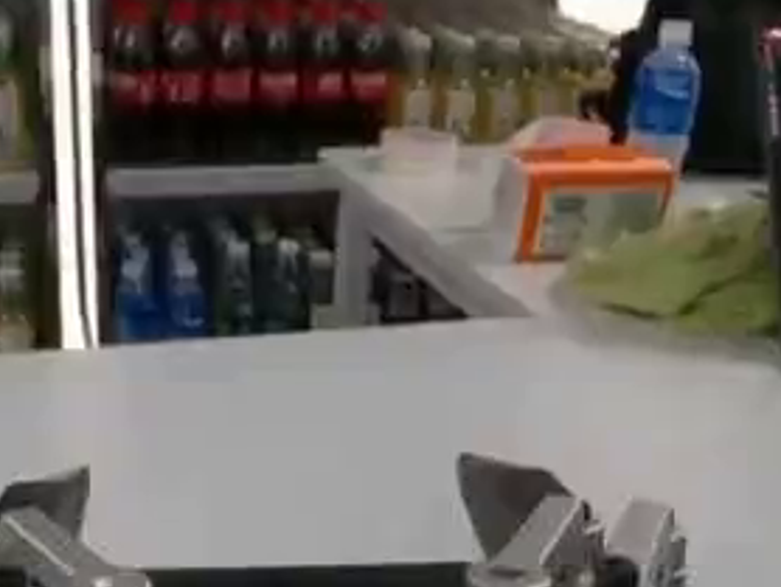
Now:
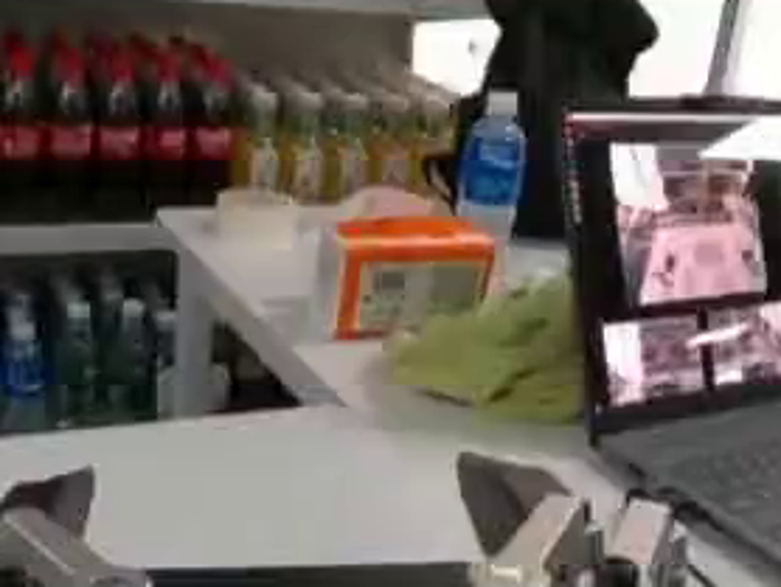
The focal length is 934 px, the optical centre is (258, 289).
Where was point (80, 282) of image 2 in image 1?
[235, 224]
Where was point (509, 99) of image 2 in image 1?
[683, 29]
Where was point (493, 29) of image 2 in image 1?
out of view
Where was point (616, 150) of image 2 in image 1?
out of view
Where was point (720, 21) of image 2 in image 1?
out of view
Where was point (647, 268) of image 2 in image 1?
out of view
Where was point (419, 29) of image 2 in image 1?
out of view
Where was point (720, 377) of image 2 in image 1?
out of view
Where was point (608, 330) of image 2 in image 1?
out of view
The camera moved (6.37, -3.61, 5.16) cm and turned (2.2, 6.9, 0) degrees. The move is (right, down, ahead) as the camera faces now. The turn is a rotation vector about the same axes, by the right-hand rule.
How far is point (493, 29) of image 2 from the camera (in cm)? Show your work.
In image 1: out of view, so can't triangulate
Estimated depth: about 155.5 cm
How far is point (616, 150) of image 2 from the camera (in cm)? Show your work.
In image 1: out of view, so can't triangulate
Estimated depth: about 67.4 cm
